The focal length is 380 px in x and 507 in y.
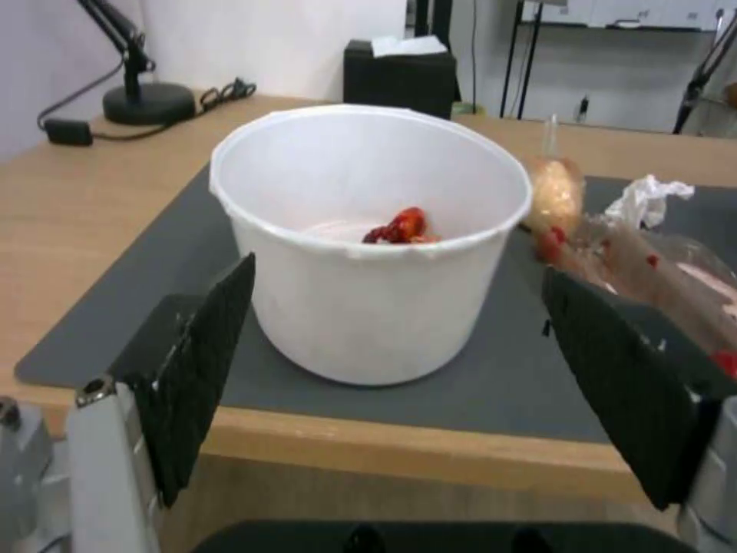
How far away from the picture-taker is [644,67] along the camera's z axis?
2.811 m

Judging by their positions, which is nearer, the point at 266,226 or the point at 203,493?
the point at 266,226

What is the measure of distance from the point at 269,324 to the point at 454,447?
142 mm

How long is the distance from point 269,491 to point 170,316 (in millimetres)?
1127

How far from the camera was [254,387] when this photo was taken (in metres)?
0.259

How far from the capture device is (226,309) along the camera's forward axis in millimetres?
105

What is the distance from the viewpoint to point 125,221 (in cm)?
40.1

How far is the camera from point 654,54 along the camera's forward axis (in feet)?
9.083

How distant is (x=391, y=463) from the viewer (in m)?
0.243

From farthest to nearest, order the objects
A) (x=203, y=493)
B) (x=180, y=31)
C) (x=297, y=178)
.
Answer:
1. (x=203, y=493)
2. (x=180, y=31)
3. (x=297, y=178)

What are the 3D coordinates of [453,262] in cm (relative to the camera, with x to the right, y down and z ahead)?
(4.8, -0.7, 21.7)

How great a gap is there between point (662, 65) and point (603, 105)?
42.4cm

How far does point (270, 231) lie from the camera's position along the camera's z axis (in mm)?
205

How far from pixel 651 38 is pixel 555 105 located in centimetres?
70.1

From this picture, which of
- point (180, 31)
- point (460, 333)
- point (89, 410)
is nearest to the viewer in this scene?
point (89, 410)

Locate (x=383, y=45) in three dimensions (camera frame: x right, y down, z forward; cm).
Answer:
(2.4, -31.3, 67.1)

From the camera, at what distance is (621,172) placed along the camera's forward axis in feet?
2.014

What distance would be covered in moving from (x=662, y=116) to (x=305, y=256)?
12.221 ft

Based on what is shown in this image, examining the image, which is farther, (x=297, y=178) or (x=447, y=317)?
(x=297, y=178)

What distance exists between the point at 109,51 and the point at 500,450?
3.149 feet

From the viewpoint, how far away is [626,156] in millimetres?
675

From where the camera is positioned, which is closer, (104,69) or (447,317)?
(447,317)

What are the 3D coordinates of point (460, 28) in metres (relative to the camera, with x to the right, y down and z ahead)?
(0.657, -1.363, 2.727)
